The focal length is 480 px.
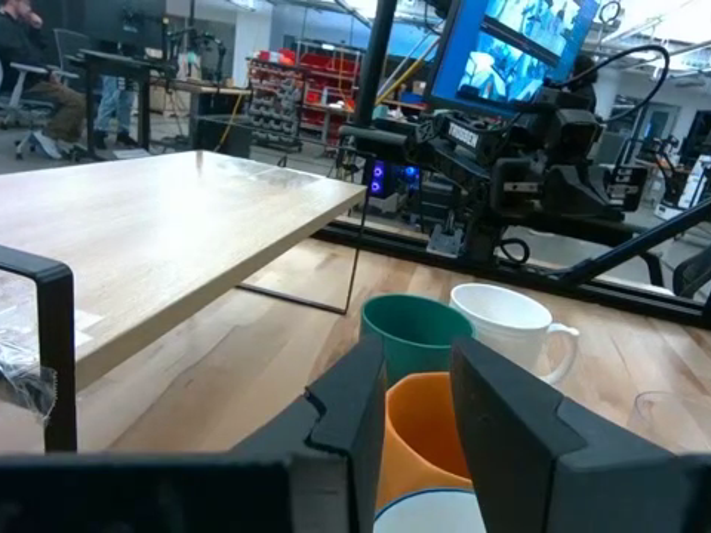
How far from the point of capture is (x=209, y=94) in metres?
3.33

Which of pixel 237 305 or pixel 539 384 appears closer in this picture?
pixel 539 384

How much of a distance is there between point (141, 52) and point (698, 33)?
13.021ft

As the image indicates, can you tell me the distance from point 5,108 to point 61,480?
4255mm

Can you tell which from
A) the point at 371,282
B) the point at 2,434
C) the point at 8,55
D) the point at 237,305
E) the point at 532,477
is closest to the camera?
the point at 532,477

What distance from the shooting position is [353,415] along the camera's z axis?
6.8 centimetres

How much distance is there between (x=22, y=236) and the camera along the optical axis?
24.8 centimetres

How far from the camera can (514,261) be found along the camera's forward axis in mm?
769

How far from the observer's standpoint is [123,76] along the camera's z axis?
3.04 metres

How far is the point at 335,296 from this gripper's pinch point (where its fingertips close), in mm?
477

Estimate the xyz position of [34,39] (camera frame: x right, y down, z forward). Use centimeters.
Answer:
(-207.7, -147.5, 319.1)

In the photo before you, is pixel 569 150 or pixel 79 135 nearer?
pixel 569 150

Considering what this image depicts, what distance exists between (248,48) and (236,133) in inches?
34.41

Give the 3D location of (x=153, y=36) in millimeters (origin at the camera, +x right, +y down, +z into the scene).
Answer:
(-1342, -1533, 3247)

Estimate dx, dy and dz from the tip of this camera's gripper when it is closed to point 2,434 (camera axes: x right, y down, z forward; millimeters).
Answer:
(-214, 74, 166)

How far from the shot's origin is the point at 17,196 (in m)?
0.30

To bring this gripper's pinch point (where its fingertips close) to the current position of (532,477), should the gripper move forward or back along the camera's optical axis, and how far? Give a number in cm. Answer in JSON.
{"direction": "back", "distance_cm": 4.8}

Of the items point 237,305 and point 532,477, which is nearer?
point 532,477

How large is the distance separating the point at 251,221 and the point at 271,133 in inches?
137.27

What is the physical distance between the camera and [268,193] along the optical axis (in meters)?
0.41

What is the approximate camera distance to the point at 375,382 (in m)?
0.08

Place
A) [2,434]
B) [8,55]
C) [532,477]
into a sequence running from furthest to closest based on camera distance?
1. [8,55]
2. [2,434]
3. [532,477]

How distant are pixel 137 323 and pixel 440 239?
68.3 centimetres

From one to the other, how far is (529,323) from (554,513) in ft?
1.19

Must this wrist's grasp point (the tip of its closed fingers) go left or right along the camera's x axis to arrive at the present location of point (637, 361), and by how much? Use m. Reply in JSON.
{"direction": "right", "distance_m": 0.323}

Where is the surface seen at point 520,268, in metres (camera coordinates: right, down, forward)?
(0.266, 0.004, 0.762)

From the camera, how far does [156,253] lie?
251mm
